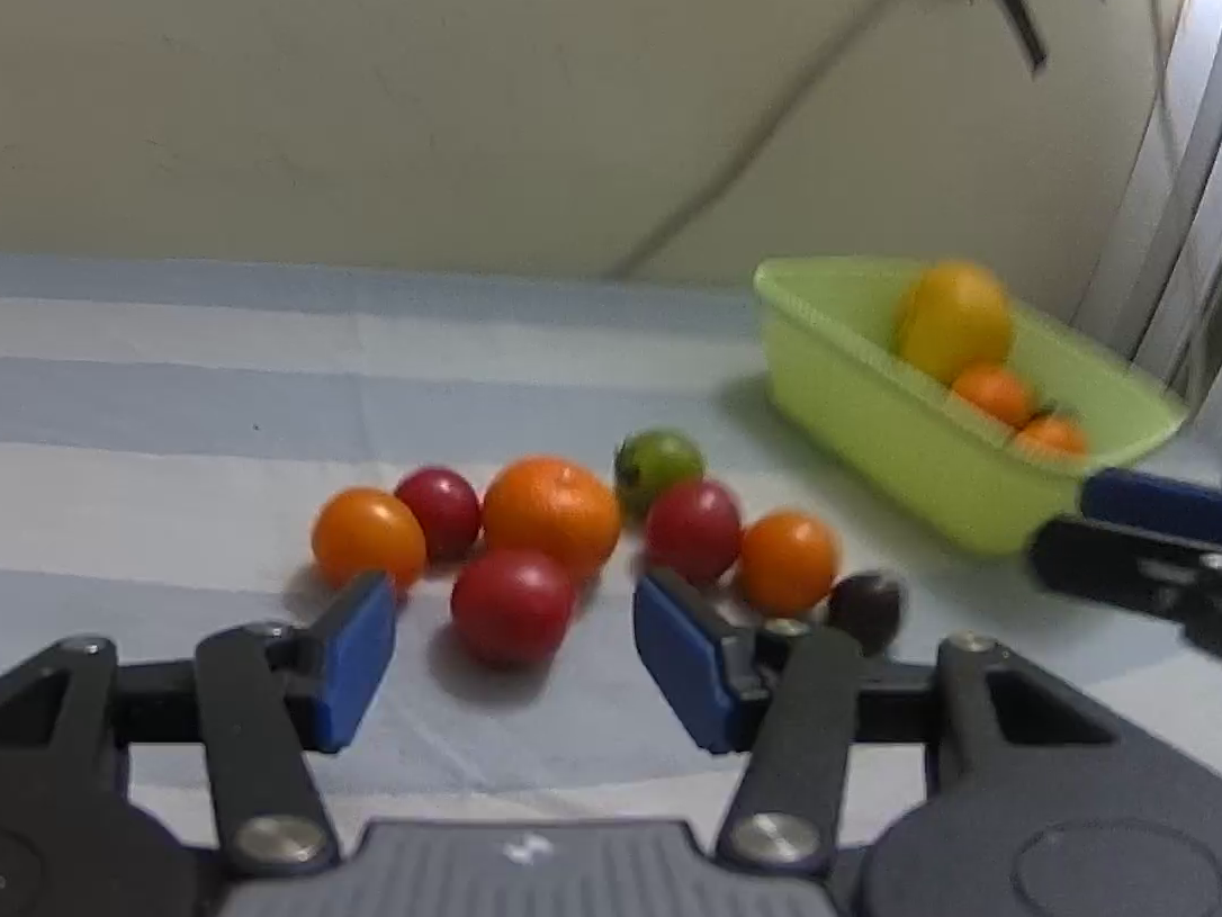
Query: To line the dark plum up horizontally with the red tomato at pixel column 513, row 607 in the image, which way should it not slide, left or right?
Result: Right
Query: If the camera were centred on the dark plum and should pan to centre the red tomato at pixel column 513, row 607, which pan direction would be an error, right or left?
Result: Right
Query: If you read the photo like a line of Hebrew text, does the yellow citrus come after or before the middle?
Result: Before
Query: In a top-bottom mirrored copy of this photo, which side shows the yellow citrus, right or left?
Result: Right
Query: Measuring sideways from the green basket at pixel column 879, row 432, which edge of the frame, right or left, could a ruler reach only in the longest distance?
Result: Left
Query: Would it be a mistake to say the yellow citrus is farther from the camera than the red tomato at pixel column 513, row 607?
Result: No
